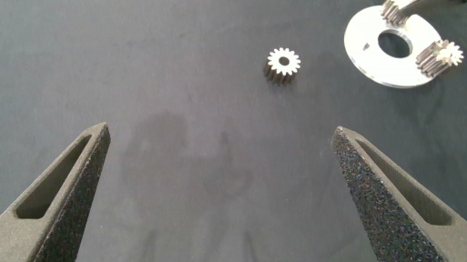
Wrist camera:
The gear @ column 282, row 65: how wide?
Answer:
0.040 metres
